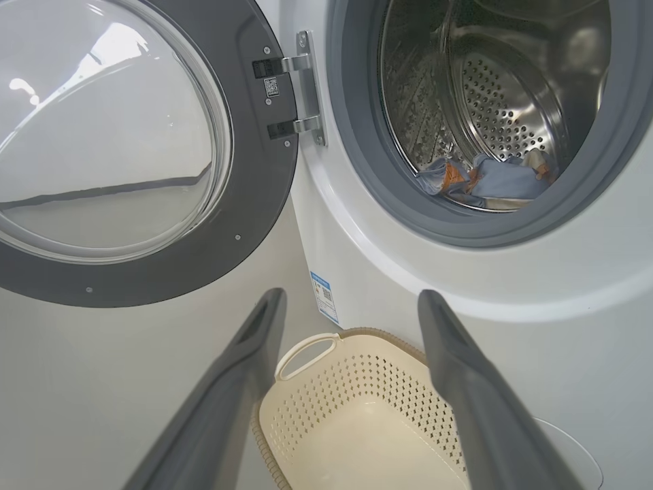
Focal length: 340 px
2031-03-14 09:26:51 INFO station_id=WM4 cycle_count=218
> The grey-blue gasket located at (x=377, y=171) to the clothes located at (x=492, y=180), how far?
Roughly 14.8 centimetres.
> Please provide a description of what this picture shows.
The picture shows an open front-loading washing machine with some blue-grey and orange fabric in its metal drum, and a cream perforated basket below it between two grey gripper fingers.
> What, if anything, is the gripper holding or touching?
Nothing appears to be held.
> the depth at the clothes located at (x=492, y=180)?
Roughly 41.5 centimetres.
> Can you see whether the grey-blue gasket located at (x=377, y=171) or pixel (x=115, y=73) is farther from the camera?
The grey-blue gasket located at (x=377, y=171).
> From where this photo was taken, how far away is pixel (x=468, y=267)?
Roughly 36.2 centimetres.
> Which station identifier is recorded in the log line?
The recorded station identifier is WM4.
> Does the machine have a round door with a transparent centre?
Yes, the round door has a transparent centre.
